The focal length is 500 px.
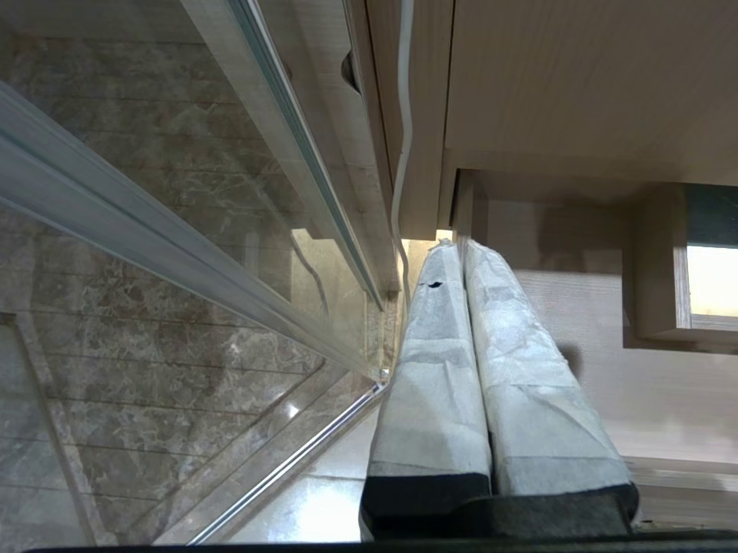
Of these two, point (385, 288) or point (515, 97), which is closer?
point (515, 97)

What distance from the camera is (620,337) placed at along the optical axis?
2.042ft

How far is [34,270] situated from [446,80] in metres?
0.83

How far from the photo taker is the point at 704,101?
0.36m

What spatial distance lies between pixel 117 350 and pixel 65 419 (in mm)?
127

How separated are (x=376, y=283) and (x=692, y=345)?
0.43m

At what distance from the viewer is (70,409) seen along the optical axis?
32.93 inches

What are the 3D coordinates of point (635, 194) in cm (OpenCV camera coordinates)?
(33.8, -10.4, 60.5)

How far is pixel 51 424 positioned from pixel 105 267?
0.26 metres

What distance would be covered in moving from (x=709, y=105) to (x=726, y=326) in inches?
10.68

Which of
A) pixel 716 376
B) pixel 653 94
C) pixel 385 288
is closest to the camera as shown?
pixel 653 94

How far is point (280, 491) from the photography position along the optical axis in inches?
31.86

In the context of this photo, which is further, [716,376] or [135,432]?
[135,432]

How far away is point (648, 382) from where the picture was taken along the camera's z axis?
0.61 meters

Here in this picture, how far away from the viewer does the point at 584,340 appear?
0.62 metres

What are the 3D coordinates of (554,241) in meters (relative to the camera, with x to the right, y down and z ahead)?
(0.249, -0.047, 0.650)

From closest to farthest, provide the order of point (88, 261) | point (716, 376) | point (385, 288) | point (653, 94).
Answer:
point (653, 94)
point (716, 376)
point (385, 288)
point (88, 261)

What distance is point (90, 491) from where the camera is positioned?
80.6 cm

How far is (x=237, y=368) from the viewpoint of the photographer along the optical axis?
84.6 cm

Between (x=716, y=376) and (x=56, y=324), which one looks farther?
(x=56, y=324)

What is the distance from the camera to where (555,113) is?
393mm

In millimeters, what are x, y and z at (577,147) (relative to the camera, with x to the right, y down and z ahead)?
(189, -117, 438)

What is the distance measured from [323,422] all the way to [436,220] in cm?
38.9
